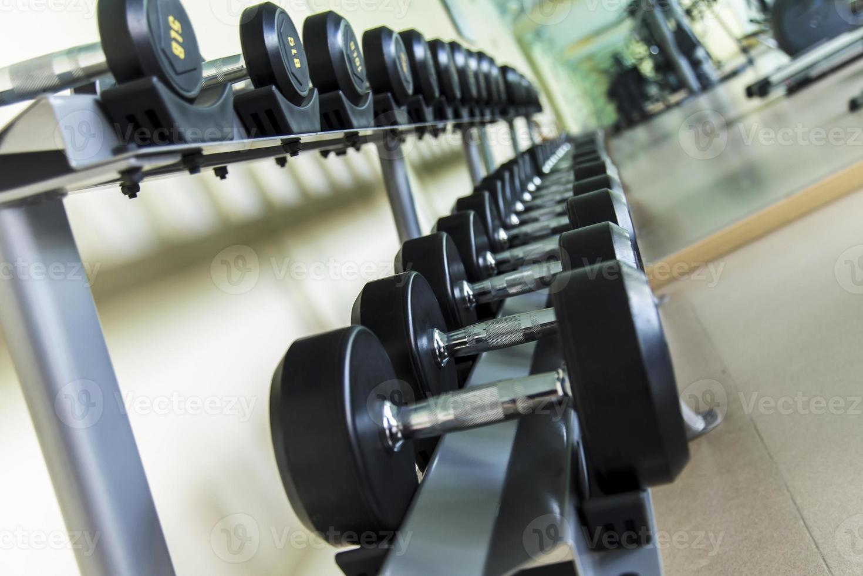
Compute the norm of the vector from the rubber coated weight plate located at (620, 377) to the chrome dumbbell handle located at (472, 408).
The Euclidean distance from the rubber coated weight plate located at (620, 377) to the chrome dumbbell handle located at (472, 408) measures 13.4 cm.

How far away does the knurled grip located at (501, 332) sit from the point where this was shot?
The camera is separated from the knurled grip located at (501, 332) by 88.7 cm.

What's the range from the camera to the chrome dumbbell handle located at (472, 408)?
The range from the camera to the chrome dumbbell handle located at (472, 408) is 73.5 cm.

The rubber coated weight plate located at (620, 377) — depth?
The estimated depth of the rubber coated weight plate located at (620, 377) from the camera is 64.5 cm.

